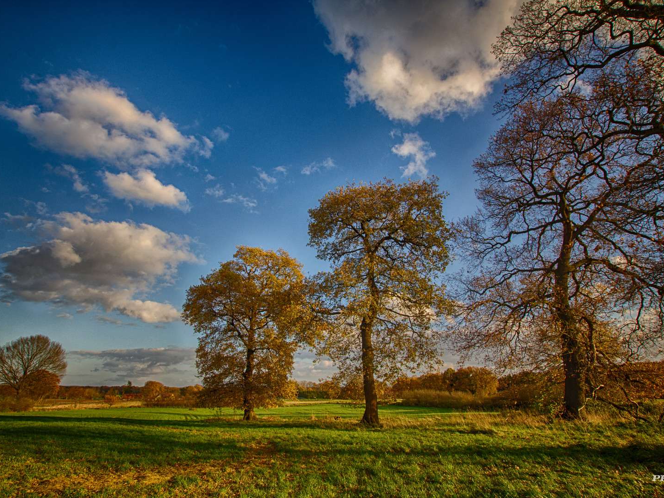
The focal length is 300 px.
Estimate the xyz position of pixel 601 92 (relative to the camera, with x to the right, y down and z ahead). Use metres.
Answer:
(7.98, -4.63, 8.94)

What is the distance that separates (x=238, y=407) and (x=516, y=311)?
1789 centimetres

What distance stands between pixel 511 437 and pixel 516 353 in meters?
3.31

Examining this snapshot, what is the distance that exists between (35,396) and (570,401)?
6937cm

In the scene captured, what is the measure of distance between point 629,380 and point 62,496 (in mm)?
18123

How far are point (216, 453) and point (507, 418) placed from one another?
1379 centimetres

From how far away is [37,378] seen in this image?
46.7 m

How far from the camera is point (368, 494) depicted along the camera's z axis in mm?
6403

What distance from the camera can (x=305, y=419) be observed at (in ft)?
67.5

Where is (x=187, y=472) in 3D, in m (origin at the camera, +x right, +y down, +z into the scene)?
(-3.97, 6.13, 8.03)

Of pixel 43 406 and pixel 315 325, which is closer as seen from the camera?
pixel 315 325

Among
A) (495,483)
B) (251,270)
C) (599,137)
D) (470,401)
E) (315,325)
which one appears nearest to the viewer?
(495,483)

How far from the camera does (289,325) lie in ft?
54.5

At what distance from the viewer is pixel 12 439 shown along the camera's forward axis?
12.3 meters

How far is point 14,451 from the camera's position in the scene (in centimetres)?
1012

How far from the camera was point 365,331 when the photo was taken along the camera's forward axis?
16.0 metres

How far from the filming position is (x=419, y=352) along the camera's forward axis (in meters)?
15.3

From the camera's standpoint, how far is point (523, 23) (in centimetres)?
966

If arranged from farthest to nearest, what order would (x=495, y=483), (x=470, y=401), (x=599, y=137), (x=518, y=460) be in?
(x=470, y=401) → (x=599, y=137) → (x=518, y=460) → (x=495, y=483)

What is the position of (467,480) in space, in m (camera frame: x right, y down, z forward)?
(3.07, 5.27, 6.81)

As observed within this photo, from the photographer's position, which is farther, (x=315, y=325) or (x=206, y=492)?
(x=315, y=325)

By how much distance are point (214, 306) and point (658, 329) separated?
880 inches

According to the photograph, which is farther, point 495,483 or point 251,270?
point 251,270
